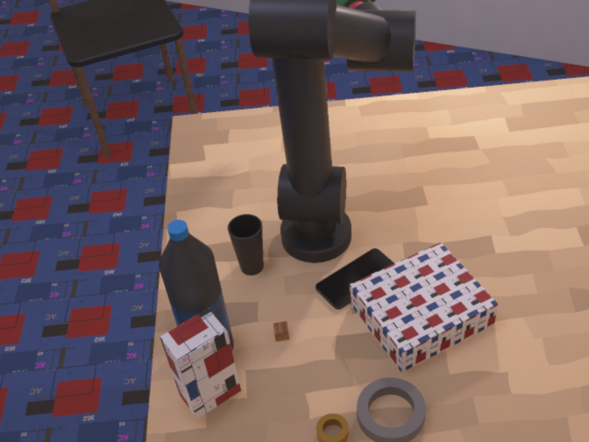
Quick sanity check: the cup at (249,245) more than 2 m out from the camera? No
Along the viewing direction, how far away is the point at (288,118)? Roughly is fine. 1.3 m
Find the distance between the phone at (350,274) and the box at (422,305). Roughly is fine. 0.2 m
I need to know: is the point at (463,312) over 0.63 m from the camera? Yes
